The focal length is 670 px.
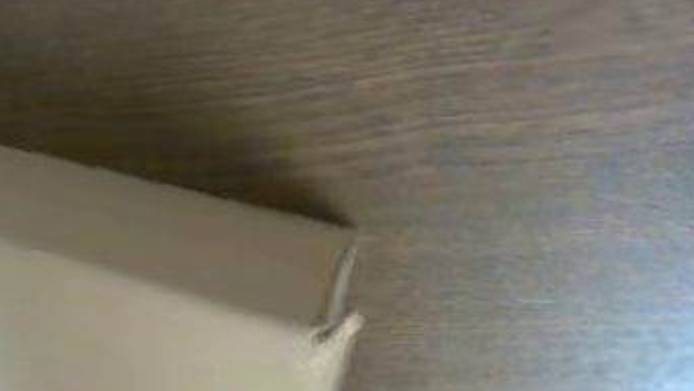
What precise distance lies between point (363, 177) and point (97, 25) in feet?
0.396

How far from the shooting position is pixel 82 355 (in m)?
0.162

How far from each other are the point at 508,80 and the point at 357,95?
51 millimetres

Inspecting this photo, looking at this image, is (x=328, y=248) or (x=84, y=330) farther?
(x=328, y=248)

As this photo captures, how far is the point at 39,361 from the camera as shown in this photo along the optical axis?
0.538 feet

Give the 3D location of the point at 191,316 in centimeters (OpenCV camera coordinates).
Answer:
(-3.8, 2.9, 15.7)

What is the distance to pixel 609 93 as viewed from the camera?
9.48 inches

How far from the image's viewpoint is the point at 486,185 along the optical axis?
0.822 ft

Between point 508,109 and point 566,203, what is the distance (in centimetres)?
3.9

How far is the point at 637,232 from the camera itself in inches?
9.78

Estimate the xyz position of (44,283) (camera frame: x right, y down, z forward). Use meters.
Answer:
(-0.078, 0.023, 0.161)

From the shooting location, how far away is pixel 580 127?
0.800ft

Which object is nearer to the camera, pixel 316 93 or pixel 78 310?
pixel 78 310

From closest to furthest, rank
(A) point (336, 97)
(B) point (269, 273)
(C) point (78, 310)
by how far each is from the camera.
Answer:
(C) point (78, 310) → (B) point (269, 273) → (A) point (336, 97)

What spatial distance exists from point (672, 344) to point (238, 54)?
0.186m

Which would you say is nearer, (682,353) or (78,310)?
(78,310)

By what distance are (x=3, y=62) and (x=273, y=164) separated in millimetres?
123

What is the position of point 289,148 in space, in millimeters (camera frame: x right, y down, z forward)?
(-23, -18, 255)

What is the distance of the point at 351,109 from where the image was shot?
9.85 inches

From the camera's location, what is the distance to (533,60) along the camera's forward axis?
24.1 centimetres

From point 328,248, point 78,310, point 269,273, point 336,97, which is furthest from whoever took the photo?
point 336,97

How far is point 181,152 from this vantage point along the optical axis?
0.259 m
